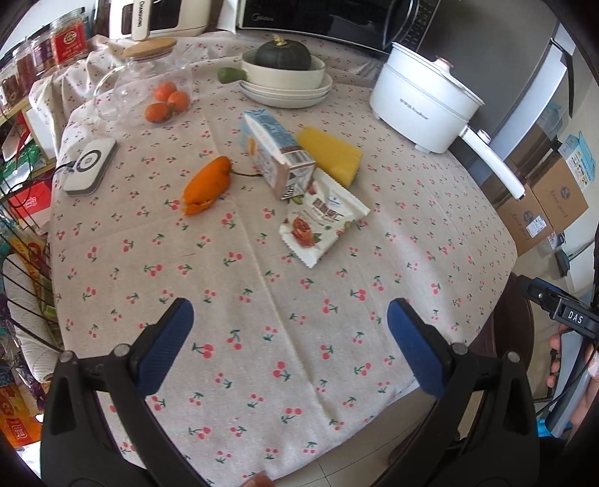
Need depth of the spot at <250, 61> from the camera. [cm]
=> Roughly 32.6 centimetres
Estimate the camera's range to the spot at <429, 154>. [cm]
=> Roughly 41.1 centimetres
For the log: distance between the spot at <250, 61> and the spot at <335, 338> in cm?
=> Roughly 44.4 centimetres
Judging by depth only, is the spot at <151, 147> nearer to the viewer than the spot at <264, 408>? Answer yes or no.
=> No
